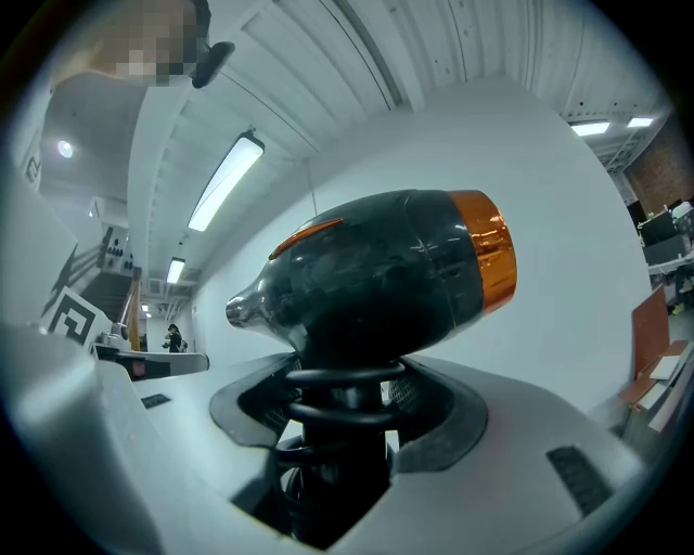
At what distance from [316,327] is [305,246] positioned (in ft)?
0.14

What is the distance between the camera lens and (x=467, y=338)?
0.60 meters

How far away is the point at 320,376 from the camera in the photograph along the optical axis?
0.08m

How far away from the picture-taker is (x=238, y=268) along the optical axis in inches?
70.67

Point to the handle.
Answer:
(337, 405)

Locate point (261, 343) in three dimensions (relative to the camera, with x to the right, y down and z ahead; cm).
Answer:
(-78.8, 64.2, 137.0)

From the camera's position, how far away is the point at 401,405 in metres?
0.08

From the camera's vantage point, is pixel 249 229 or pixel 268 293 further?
pixel 249 229

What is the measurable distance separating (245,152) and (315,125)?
62.1cm

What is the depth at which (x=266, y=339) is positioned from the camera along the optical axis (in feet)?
4.38

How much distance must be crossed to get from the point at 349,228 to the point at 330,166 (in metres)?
1.40

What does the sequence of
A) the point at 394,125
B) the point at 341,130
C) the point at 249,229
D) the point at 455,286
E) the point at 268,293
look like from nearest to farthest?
the point at 455,286 → the point at 268,293 → the point at 394,125 → the point at 341,130 → the point at 249,229

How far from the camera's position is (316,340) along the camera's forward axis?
0.09 meters

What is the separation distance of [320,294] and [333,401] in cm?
6.8

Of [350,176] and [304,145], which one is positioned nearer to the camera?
[350,176]

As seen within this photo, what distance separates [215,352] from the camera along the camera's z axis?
2.08m

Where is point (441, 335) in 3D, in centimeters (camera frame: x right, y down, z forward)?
(5.3, 3.4, 8.0)

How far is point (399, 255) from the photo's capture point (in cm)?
7.1
